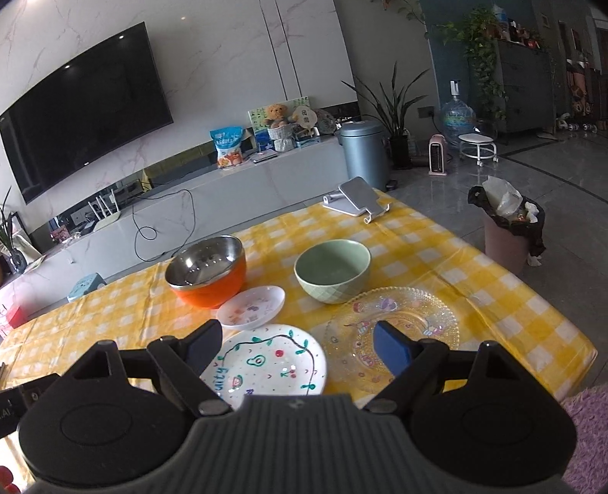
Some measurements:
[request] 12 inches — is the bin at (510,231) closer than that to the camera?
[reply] No.
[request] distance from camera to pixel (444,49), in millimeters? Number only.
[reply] 1694
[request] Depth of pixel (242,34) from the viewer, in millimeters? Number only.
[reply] 1352
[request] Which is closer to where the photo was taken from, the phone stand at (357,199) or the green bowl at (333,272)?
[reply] green bowl
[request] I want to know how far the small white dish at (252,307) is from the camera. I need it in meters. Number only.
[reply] 0.384
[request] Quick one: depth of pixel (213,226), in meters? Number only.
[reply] 1.583
